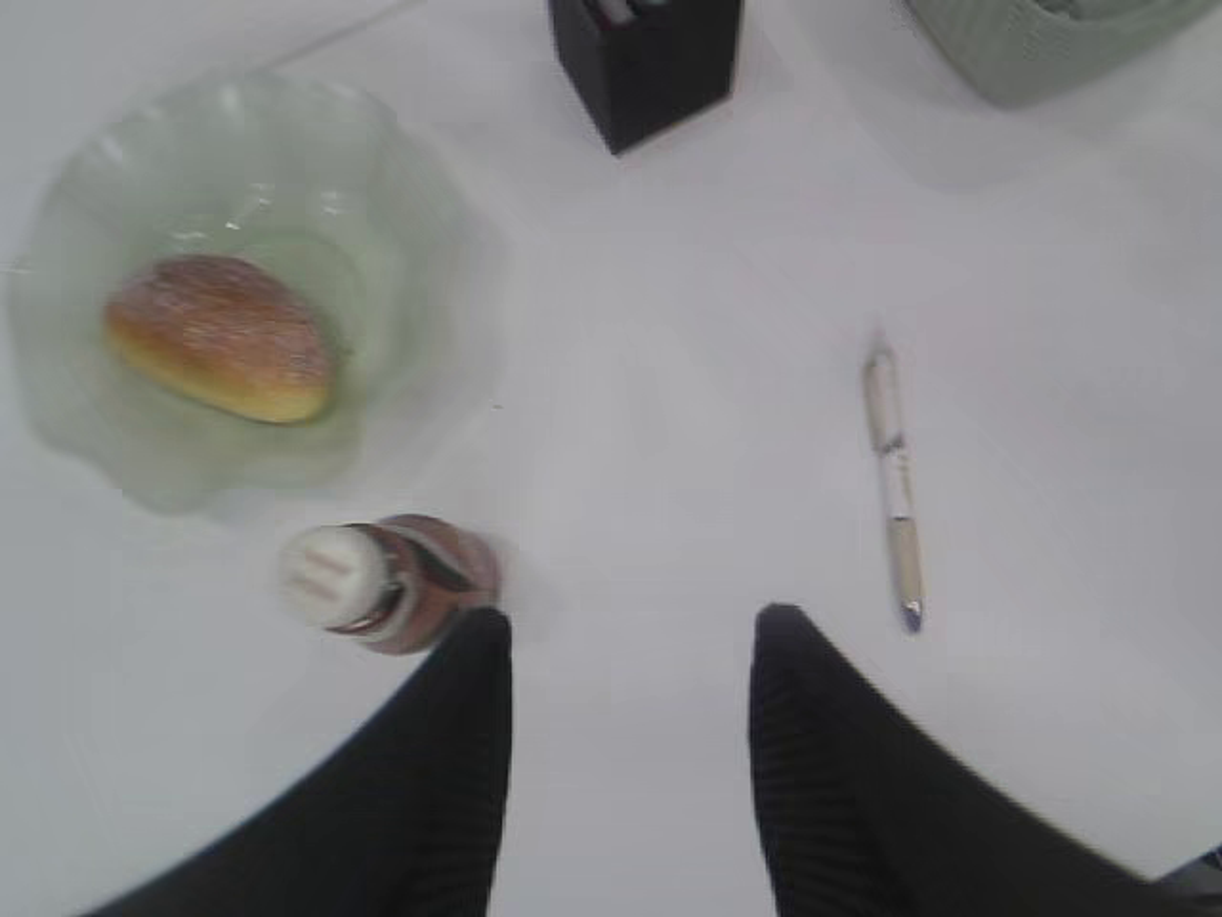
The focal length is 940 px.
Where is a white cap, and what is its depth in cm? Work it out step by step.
Position in the image: (333, 568)
Edges: (279, 576), (386, 576)
Apparent size = 386 - 279 = 107 px
True size ≈ 3.3 cm
Distance = focal length · true size / apparent size = 940 · 3.3 / 107 = 29.0 cm
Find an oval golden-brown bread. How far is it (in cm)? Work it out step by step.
Position in the image: (210, 325)
Edges: (198, 400), (251, 264)
Apparent size = √((251 - 198)² + (400 - 264)²) = 146 px
True size ≈ 6.9 cm
Distance = focal length · true size / apparent size = 940 · 6.9 / 146 = 44.4 cm
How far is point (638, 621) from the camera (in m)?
0.450
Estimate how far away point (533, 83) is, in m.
0.517
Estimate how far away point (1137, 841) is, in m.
0.417
